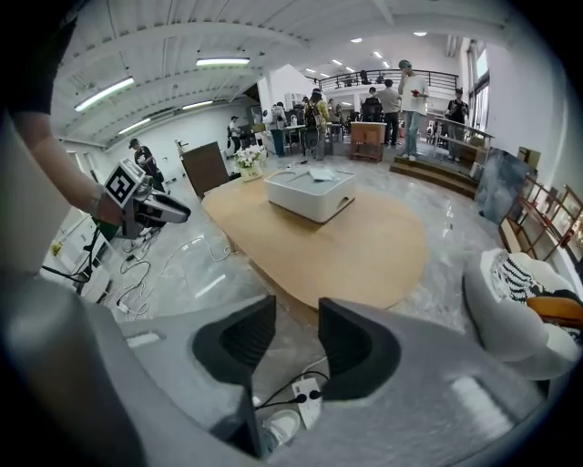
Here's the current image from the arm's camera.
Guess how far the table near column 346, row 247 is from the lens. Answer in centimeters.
29.6 centimeters.
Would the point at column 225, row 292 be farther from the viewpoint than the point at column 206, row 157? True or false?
False.
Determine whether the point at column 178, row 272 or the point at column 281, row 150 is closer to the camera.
The point at column 178, row 272.
